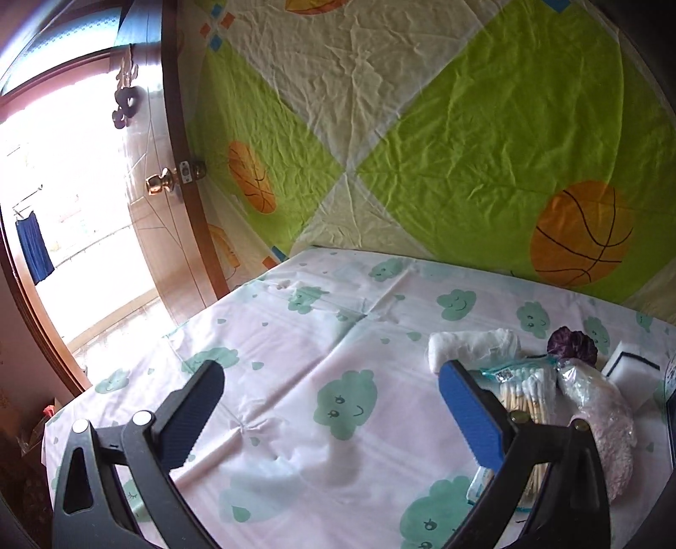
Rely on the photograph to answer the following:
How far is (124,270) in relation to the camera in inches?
80.96

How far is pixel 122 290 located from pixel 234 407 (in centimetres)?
283.6

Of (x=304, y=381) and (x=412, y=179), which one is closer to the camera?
(x=304, y=381)

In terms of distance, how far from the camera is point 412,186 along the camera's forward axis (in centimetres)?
28.9

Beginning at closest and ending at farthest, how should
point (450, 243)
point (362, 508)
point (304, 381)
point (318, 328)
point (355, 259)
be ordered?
point (362, 508) < point (304, 381) < point (318, 328) < point (450, 243) < point (355, 259)

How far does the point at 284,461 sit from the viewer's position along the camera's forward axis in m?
0.146

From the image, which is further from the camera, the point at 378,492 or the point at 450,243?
the point at 450,243

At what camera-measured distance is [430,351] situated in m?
0.194

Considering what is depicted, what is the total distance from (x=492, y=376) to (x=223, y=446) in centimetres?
20.8

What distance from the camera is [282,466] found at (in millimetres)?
143

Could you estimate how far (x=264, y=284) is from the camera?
384 mm

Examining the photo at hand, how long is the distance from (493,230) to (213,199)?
653mm

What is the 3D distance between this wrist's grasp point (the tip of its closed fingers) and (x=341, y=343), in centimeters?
11.8

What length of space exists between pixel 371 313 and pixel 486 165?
0.696ft

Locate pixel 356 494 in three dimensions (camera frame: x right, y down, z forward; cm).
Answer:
(1.6, 12.6, 12.1)

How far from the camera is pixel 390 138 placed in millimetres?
268

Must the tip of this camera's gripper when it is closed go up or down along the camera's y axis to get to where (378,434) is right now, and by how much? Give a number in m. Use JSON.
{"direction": "down", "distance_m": 0.067}

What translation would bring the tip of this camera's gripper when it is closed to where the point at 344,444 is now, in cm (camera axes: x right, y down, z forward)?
(1.0, 7.2, 2.4)

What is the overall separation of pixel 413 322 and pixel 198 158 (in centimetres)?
66.5

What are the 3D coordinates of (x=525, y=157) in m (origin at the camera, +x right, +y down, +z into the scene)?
(0.203, -0.136, 0.185)

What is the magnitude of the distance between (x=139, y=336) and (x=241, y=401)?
7.530ft

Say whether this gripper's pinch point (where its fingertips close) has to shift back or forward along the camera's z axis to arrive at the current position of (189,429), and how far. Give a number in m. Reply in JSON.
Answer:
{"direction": "back", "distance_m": 0.059}

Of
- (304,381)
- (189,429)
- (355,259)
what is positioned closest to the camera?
(189,429)

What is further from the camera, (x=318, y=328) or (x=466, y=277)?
(x=466, y=277)

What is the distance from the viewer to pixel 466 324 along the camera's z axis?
0.792 feet

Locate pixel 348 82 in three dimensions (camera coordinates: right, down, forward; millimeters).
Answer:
(23, -262, 252)

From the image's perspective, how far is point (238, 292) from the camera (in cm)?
37.3
